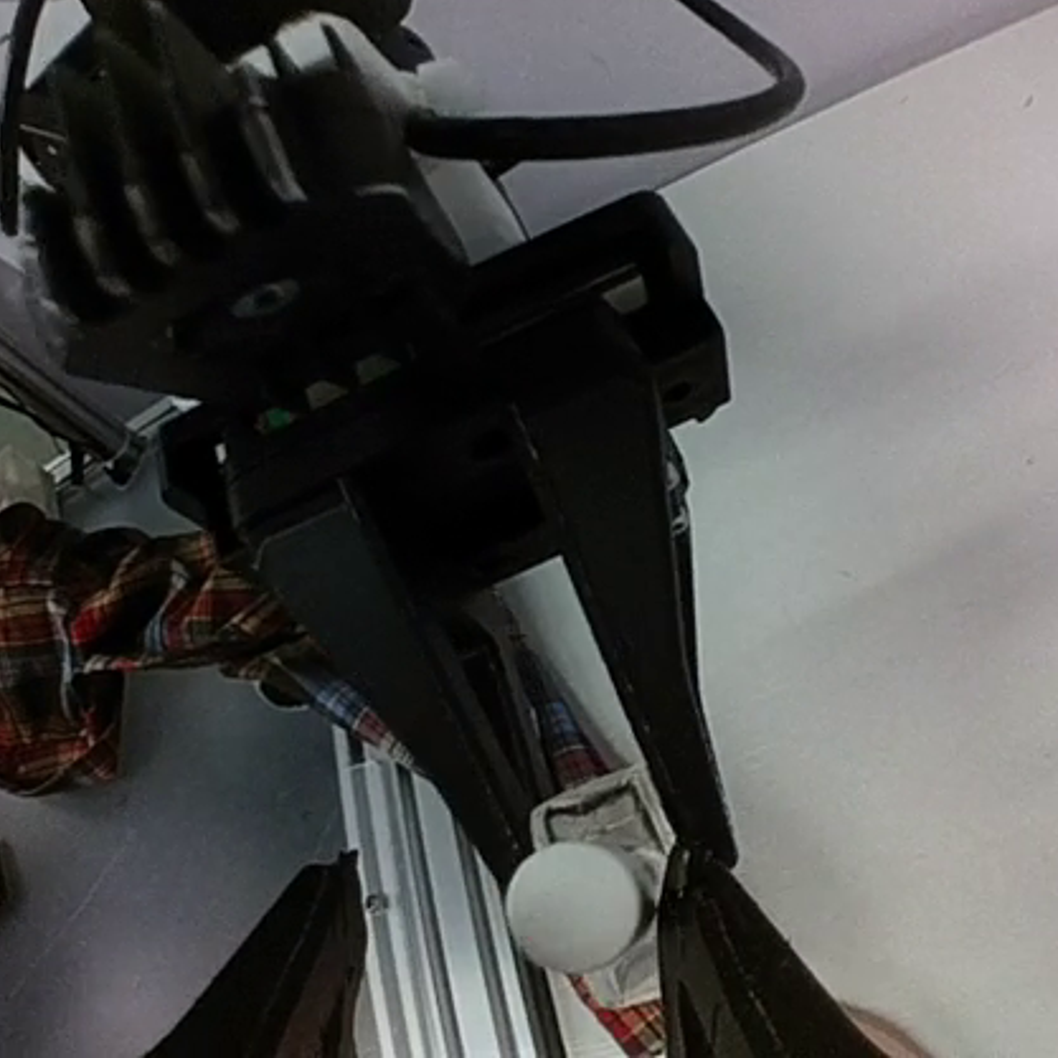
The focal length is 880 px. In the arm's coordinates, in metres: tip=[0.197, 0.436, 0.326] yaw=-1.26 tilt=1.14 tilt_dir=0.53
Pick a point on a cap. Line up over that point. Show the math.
Cap: at (584, 907)
Going straight down, the gripper lands at: (534, 888)
Offset right in the image ≈ 0.006 m
Offset up in the image ≈ -0.002 m
Image right, in the arm's axes = (cos(yaw), sin(yaw)) = (cos(-1.26), sin(-1.26)) = (0.306, -0.952)
Image up, in the arm's axes = (-sin(yaw), cos(yaw)) = (0.952, 0.306)
Move = offset right × image right + offset up × image up = 0.006 × (0.306, -0.952) + (-0.002) × (0.952, 0.306) = (0.000, -0.006) m
Target = tip + move = (0.197, 0.436) + (0.000, -0.006) = (0.197, 0.430) m
Length of the move = √(0.000² + (-0.006)²) = 0.006 m
Already lined up (within 0.02 m)? 0.006 < 0.02, so yes
